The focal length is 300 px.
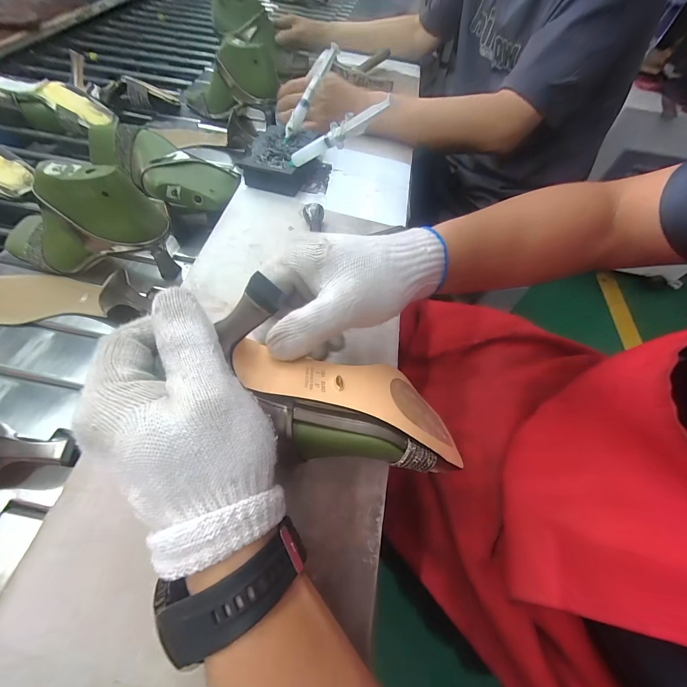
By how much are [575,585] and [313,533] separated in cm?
16.8

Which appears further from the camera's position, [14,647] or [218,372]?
[14,647]

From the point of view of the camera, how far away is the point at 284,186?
0.427 metres

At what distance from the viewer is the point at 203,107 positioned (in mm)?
635

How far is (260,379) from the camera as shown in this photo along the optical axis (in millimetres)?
181

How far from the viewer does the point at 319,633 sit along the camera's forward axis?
0.469 ft

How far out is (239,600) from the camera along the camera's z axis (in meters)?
0.129

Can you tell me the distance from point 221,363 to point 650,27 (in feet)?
2.809

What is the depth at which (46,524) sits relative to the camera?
22.1 centimetres

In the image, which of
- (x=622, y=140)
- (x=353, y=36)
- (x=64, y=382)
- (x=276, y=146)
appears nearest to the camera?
(x=64, y=382)

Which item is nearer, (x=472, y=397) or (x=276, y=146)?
(x=472, y=397)

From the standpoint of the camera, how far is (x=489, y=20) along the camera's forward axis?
610mm

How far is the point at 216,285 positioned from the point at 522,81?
0.552m

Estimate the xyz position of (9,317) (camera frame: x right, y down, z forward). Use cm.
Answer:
(-40.2, -3.1, 36.0)

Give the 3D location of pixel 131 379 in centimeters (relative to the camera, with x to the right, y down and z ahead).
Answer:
(-10.5, 1.8, 14.8)

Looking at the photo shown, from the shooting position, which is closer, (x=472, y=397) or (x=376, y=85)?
(x=472, y=397)

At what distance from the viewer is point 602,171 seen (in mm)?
1090

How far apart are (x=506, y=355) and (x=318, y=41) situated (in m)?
0.960

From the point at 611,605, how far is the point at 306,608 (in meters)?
0.162

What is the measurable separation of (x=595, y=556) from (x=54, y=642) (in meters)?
0.332

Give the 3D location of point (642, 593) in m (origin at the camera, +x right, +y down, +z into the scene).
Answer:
(0.151, 0.127, 0.151)

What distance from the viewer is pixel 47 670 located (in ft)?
0.591

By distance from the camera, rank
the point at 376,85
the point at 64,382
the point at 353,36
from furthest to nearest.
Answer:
the point at 353,36 > the point at 376,85 > the point at 64,382
